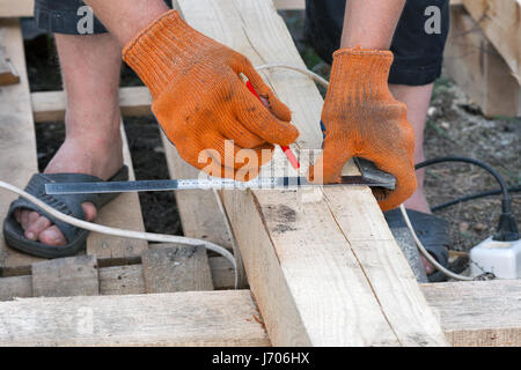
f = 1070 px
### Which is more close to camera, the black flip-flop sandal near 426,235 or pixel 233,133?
pixel 233,133

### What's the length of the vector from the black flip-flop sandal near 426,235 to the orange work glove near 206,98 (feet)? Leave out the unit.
1.8

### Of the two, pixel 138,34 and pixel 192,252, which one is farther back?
pixel 192,252

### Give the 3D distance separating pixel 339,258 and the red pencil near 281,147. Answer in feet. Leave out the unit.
0.6

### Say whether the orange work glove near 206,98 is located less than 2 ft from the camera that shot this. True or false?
false

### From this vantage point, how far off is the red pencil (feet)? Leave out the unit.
4.3

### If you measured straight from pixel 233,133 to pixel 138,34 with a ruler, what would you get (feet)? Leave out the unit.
0.5

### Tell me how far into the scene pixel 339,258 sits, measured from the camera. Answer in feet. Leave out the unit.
4.0

